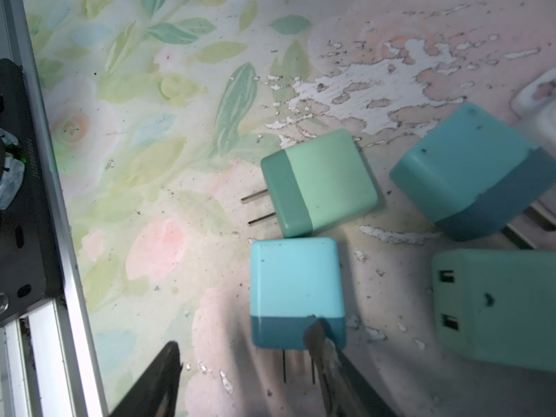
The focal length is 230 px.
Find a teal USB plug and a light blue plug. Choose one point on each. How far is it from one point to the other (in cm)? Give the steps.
Teal USB plug: pixel (501, 310), depth ≈ 8.8 cm
Light blue plug: pixel (294, 278), depth ≈ 10.6 cm
Offset across the image ≈ 7.5 cm
Depth offset = 10.6 - 8.8 = 1.8 cm
Straight-line distance = √(offset across the image² + depth offset²) = √(7.5² + 1.8²) = 7.7 cm
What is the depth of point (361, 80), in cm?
14.6
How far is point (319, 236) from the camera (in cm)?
13.1
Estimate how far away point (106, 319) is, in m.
0.147
